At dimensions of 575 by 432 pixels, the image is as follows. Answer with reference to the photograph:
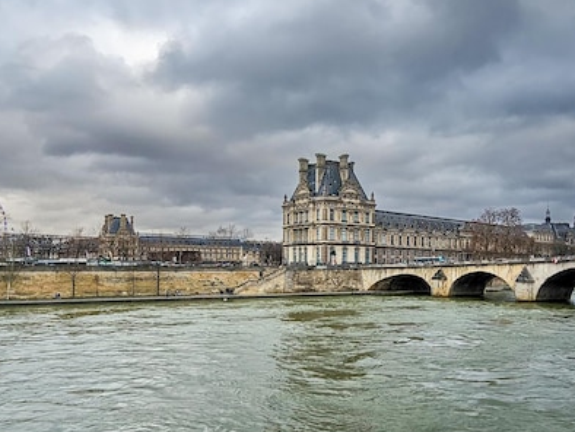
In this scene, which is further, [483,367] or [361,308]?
[361,308]

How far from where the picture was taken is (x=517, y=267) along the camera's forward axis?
181ft

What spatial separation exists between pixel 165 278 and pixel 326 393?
57620 millimetres

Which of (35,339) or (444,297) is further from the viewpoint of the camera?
(444,297)

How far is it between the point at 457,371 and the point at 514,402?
4446mm

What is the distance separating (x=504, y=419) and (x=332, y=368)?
801cm

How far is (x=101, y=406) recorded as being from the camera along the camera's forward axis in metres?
14.9

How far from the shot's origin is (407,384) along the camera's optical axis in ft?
54.8

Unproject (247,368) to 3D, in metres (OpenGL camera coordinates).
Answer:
(-1.44, -5.58, -19.95)

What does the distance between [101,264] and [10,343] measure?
1653 inches

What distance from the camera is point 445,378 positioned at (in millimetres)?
17378

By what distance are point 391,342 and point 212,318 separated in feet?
55.9

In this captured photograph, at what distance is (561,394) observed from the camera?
15044mm

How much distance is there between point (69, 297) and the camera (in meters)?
61.5

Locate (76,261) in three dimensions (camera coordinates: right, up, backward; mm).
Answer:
(-26645, -6068, -72466)

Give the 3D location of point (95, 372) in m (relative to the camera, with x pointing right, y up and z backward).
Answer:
(-6.73, -5.58, -19.75)

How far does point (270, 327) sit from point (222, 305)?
67.4 feet

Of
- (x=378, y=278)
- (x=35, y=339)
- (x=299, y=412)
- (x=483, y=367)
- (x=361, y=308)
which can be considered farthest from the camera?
(x=378, y=278)

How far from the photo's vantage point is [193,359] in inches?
867

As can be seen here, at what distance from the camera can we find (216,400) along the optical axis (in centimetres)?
1514

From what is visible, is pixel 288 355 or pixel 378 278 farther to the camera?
pixel 378 278

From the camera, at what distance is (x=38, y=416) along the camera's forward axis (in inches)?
553

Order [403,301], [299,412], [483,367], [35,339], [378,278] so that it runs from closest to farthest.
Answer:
1. [299,412]
2. [483,367]
3. [35,339]
4. [403,301]
5. [378,278]
